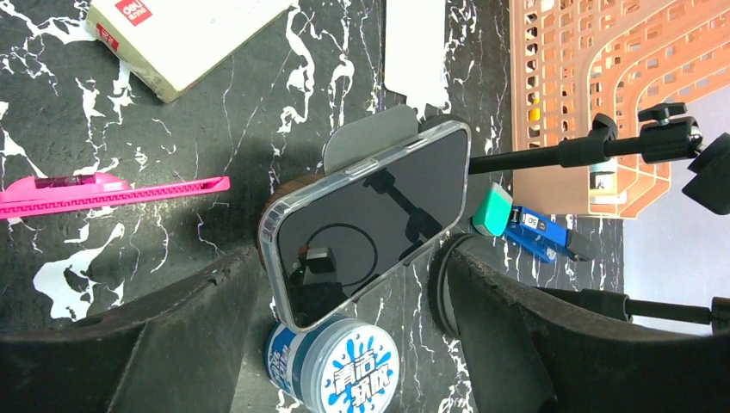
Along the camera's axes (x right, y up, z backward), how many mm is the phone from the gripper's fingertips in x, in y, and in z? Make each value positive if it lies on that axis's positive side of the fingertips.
(-3, 9, -34)
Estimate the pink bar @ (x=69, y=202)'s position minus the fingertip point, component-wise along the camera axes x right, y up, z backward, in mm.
(-139, 21, -30)
